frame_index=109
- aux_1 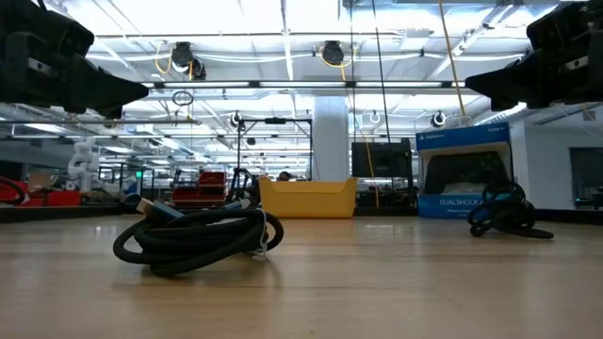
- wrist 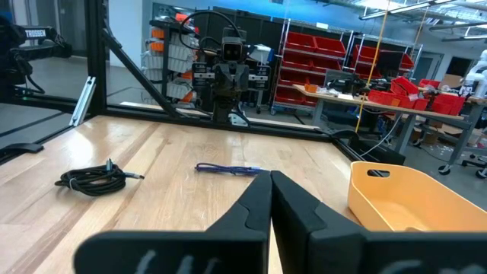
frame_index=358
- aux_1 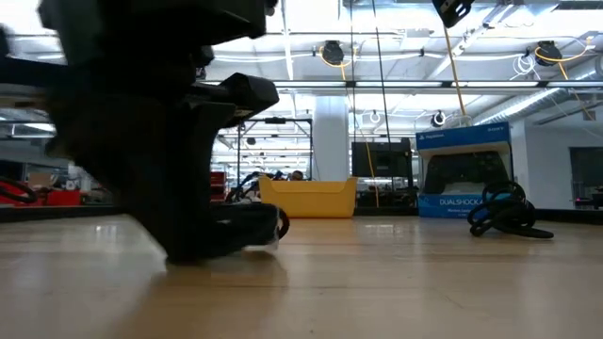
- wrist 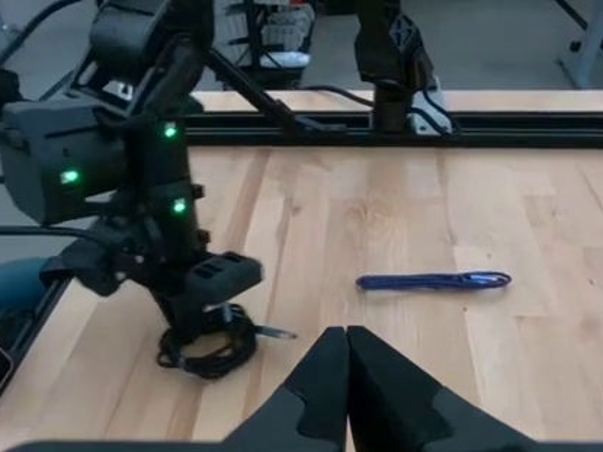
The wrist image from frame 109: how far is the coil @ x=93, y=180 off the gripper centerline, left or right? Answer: Left by 0.236 m
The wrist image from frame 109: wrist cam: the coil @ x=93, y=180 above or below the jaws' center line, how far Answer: Down by 0.133 m
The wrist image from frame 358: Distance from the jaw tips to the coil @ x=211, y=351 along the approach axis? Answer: ~0.265 m
